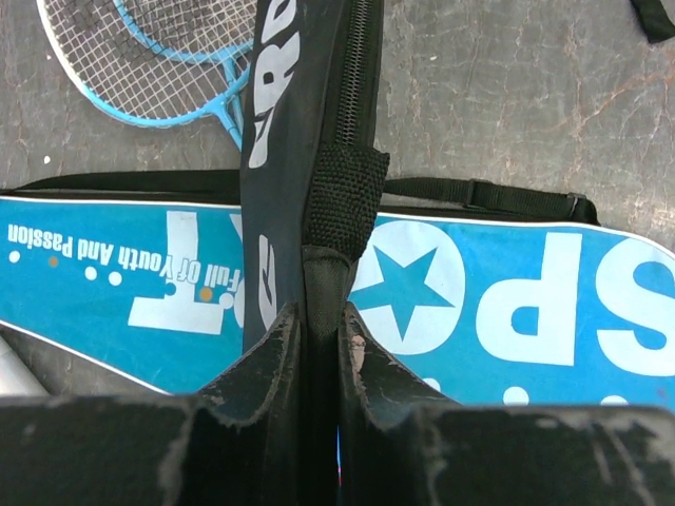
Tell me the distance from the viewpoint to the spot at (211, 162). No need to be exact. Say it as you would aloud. Forty-one centimetres
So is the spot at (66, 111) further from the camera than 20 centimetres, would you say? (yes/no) Yes
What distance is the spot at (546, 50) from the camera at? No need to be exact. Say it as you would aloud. Thirty-seven centimetres
